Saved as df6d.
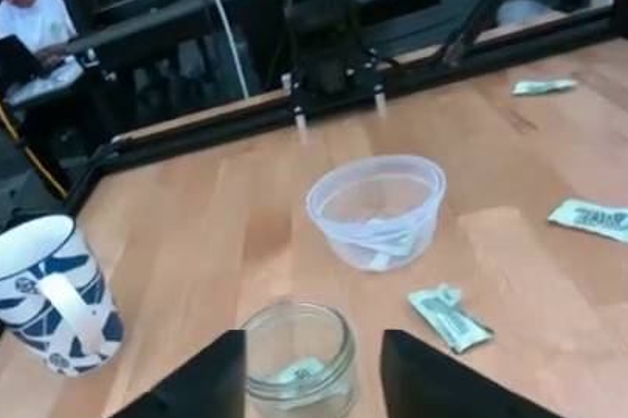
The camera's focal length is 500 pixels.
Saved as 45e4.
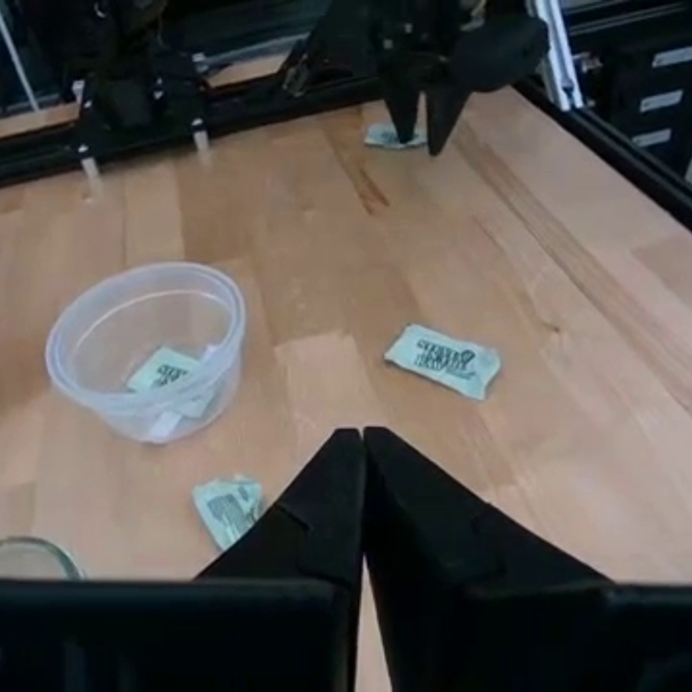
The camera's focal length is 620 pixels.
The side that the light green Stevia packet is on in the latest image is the right.
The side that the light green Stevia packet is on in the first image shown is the right.
